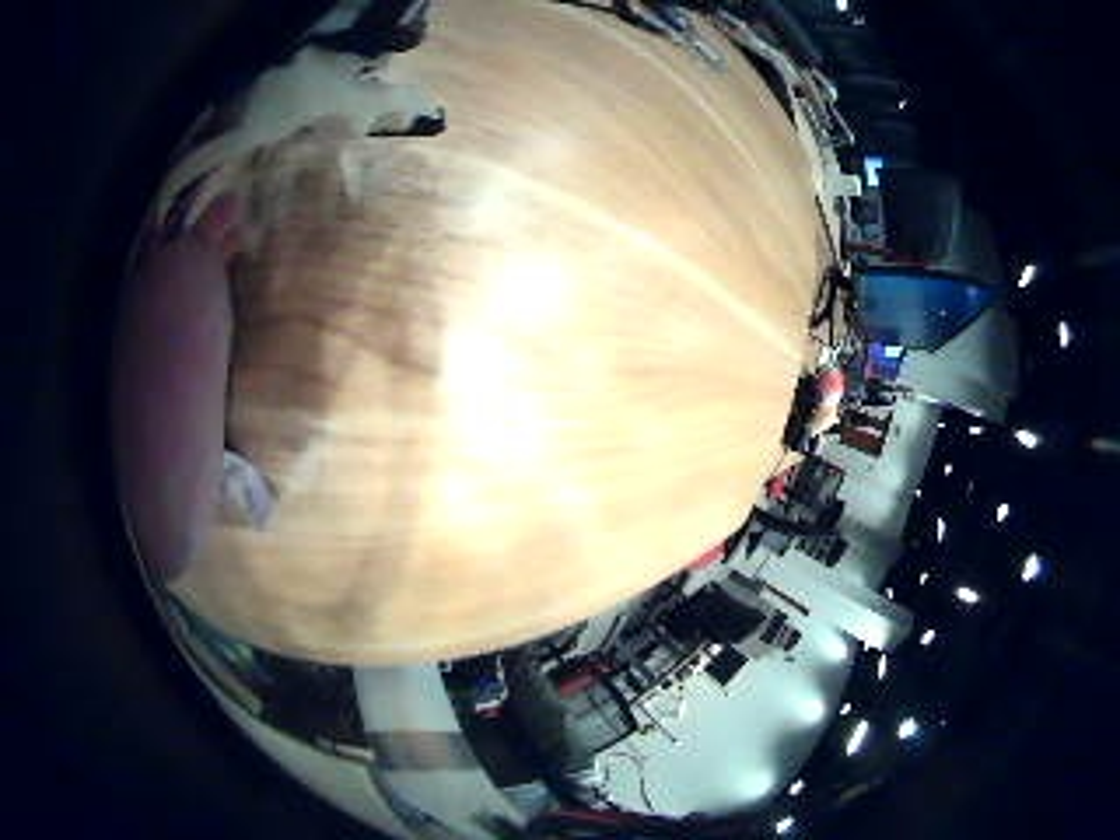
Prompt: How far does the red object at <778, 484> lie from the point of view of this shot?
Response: Seen from the camera, the red object at <778, 484> lies at a depth of 174cm.

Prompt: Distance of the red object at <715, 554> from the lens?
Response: The camera is separated from the red object at <715, 554> by 112cm.

